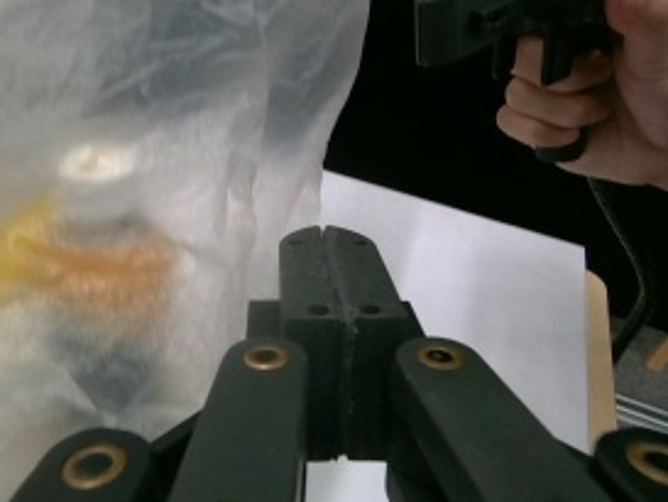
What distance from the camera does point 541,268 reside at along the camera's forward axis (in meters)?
0.494

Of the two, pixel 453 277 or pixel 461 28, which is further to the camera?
pixel 453 277

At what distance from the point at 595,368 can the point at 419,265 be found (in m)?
0.146

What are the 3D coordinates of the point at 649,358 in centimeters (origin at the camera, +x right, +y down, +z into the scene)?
(76.1, 26.1, 139.0)

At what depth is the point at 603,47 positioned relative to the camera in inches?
9.81

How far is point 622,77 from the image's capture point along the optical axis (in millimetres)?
253

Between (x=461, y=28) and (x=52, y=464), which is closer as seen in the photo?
(x=52, y=464)

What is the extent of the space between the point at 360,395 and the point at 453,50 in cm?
15.5

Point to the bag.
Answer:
(47, 189)

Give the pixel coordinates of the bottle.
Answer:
[84,248]

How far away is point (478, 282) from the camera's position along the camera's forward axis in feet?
1.495

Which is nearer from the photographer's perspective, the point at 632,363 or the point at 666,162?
the point at 666,162

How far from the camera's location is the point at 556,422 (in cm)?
35.1

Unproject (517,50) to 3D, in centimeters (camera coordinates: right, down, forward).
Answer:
(8.5, -9.4, 25.6)

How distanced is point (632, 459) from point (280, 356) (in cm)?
4.1

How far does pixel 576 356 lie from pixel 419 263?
5.26 inches

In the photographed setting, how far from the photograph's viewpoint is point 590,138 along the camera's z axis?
289mm

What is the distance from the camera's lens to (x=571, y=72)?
24.2cm

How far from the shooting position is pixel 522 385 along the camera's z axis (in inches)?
14.58
